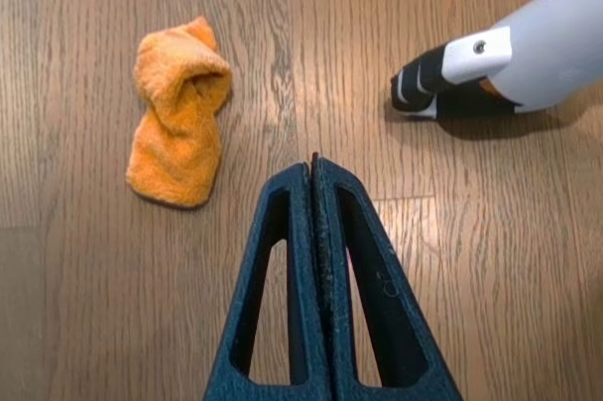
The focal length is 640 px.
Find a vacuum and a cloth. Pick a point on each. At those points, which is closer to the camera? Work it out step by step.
Vacuum: pixel (574, 38), depth ~ 43.8 cm
Cloth: pixel (178, 111), depth ~ 56.8 cm
Compare the depths: 43.8 < 56.8
Answer: vacuum
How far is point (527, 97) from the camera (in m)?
0.50
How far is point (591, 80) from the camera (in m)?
0.46
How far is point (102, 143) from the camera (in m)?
0.62
